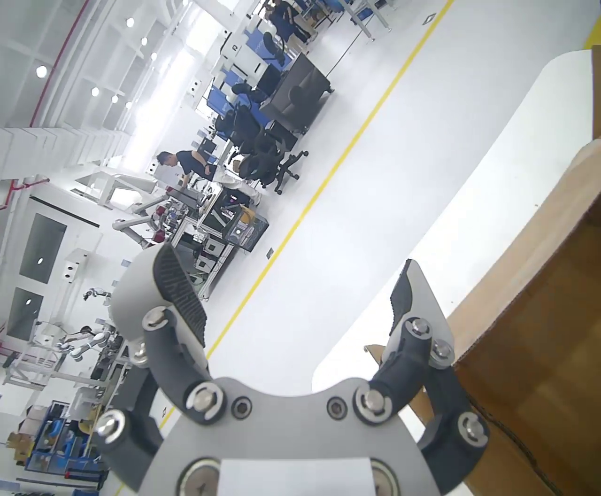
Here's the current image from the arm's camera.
Question: what depth is point x=231, y=334 at
Answer: 2.48 m.

Question: What's the 3D distance point x=373, y=29 to point x=286, y=313?
Answer: 4.09 m.

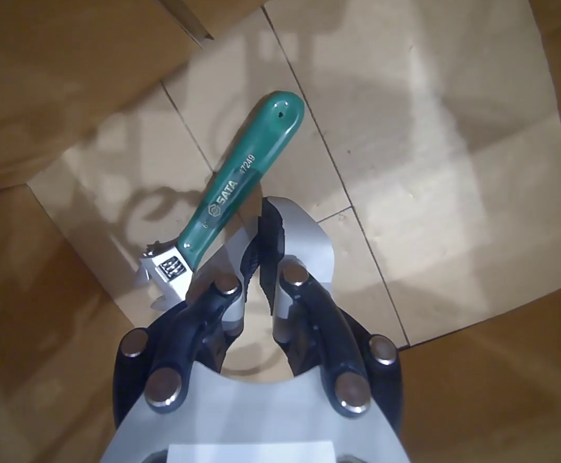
Question: what depth is point x=162, y=423 at
Answer: 0.07 m.

Question: What's the 3D distance point x=170, y=388 to point x=242, y=403?
Answer: 0.02 m.

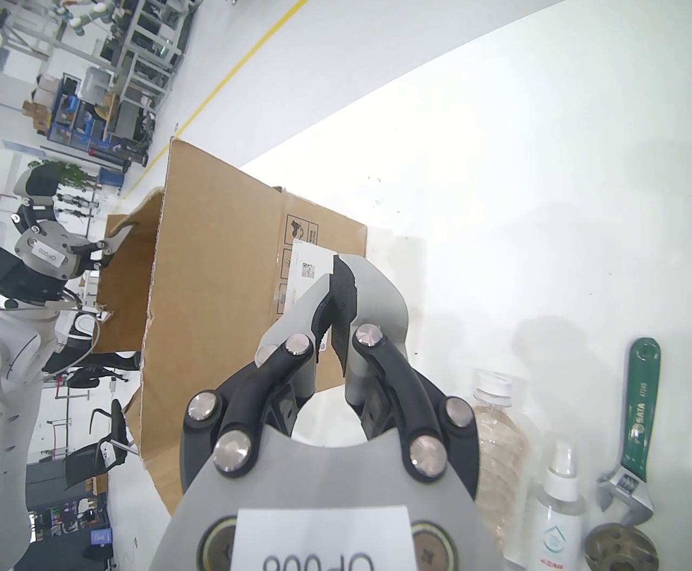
Question: what depth is the box seen at x=216, y=244 at
Answer: 0.21 m.

Question: What's the 3D distance the box seen at x=216, y=244 to point x=547, y=179?
Answer: 0.32 m.

